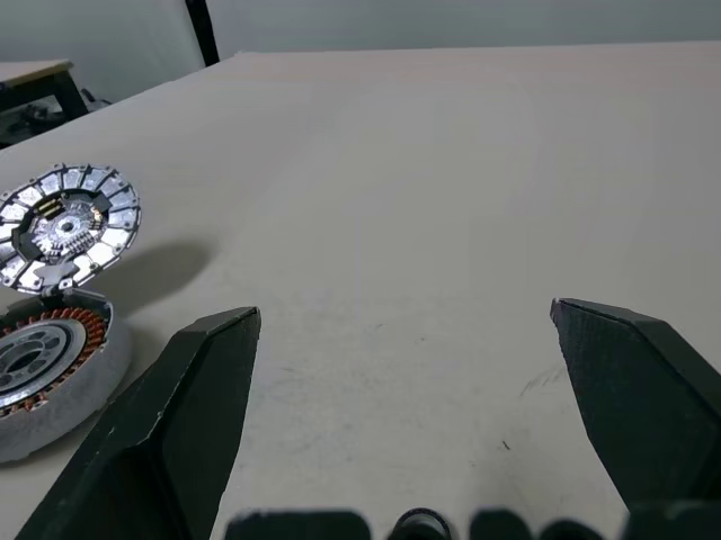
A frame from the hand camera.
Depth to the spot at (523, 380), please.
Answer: Around 19.3 cm
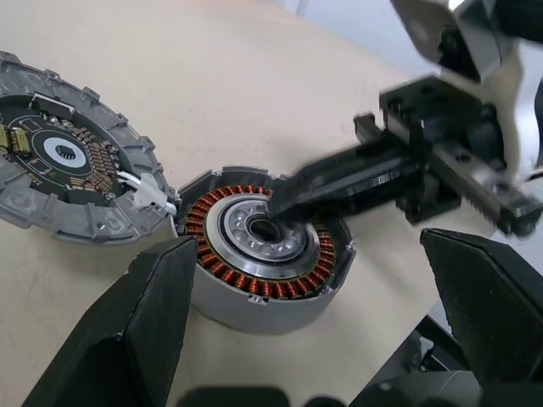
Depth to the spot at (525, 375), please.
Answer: Around 6.4 cm
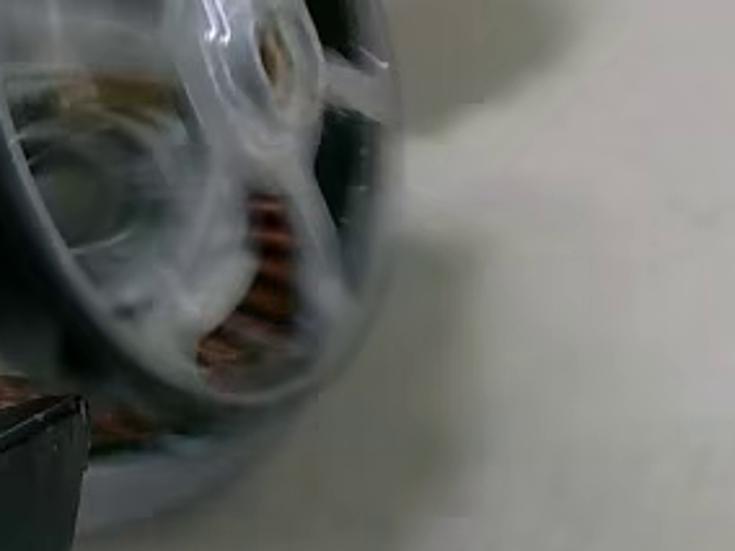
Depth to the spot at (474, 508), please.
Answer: Around 15.8 cm
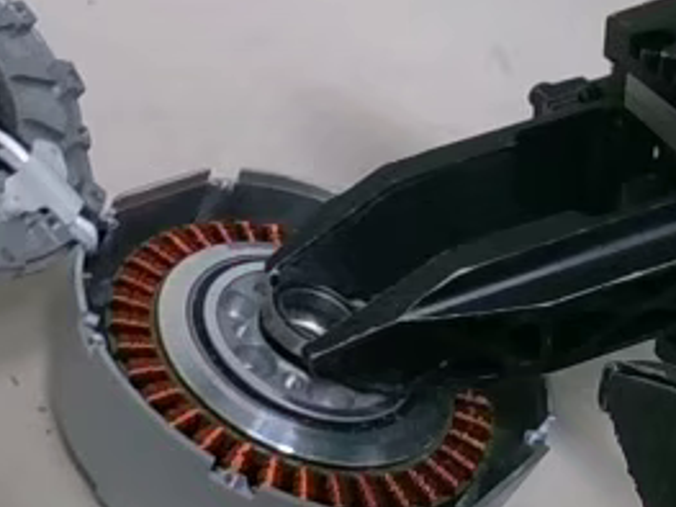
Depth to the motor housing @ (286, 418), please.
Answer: Around 16.2 cm
